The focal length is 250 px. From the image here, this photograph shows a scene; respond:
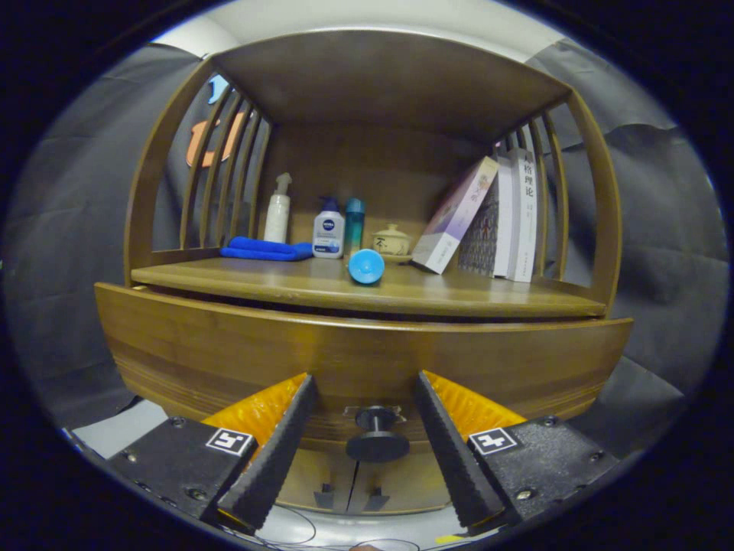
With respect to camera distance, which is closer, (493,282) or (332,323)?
(332,323)

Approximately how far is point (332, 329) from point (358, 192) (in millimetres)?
431

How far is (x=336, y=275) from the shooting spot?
0.267 meters

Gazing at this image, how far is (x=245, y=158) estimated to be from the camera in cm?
38.0

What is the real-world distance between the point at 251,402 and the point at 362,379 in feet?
0.243

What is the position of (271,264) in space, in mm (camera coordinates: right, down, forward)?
(-132, -18, 320)

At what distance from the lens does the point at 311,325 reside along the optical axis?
0.457ft

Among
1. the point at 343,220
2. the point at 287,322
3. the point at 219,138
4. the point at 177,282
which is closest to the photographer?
the point at 287,322

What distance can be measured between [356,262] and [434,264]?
0.176m

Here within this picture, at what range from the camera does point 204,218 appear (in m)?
0.309

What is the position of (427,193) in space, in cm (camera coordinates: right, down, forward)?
(13.0, -20.5, 49.8)

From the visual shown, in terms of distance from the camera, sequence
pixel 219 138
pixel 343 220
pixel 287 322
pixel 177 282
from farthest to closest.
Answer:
pixel 343 220 > pixel 219 138 > pixel 177 282 > pixel 287 322

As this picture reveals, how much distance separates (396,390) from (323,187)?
0.478 m

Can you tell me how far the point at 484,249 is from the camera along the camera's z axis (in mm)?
397

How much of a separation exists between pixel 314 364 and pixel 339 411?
4.9 cm

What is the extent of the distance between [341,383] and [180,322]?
0.412ft

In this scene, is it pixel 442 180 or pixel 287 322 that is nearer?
pixel 287 322

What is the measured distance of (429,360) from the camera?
145 millimetres

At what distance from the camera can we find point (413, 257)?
0.450 metres

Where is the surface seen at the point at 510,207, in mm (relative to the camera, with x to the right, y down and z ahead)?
(236, -129, 342)

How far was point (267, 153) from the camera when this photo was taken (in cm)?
46.0

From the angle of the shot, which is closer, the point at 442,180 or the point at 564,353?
the point at 564,353

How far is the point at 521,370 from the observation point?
151mm
